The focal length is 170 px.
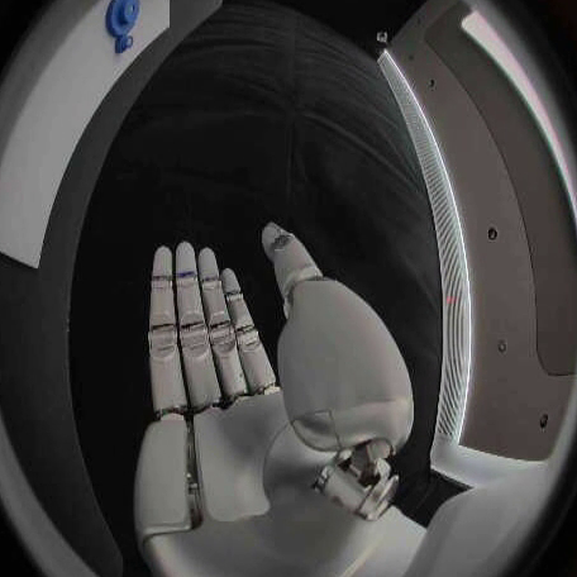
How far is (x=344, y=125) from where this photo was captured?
69.8 centimetres

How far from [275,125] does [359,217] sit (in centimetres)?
45.8

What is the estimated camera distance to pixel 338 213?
2.043 feet

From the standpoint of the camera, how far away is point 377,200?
2.293 feet

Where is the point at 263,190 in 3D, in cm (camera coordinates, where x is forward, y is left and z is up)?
(53.6, 8.1, 26.5)

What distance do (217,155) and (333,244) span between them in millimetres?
485

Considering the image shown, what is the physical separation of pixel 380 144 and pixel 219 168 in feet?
2.856

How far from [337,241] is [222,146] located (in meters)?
0.500

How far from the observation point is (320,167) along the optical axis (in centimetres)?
62.0

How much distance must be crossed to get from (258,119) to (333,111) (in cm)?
41.8

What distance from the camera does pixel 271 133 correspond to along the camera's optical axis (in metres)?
0.566

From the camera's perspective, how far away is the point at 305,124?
0.622 meters

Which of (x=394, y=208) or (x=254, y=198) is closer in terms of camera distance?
(x=254, y=198)

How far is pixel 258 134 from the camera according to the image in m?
0.548

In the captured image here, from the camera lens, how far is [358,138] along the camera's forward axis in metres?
0.717

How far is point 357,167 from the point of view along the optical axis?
2.245ft

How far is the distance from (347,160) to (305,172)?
24.3 cm

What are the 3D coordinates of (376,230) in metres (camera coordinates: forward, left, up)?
(0.674, -0.382, 0.200)

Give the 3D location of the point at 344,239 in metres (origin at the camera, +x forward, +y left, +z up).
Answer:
(0.618, -0.213, 0.147)
